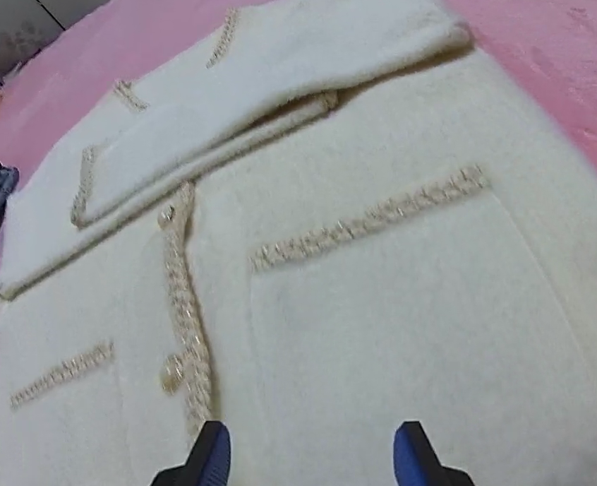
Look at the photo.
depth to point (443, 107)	25.9 cm
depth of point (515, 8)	30.5 cm
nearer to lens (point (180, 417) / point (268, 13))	Point (180, 417)
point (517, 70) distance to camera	26.2 cm
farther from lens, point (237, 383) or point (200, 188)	Point (200, 188)
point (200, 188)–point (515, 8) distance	30.3 cm
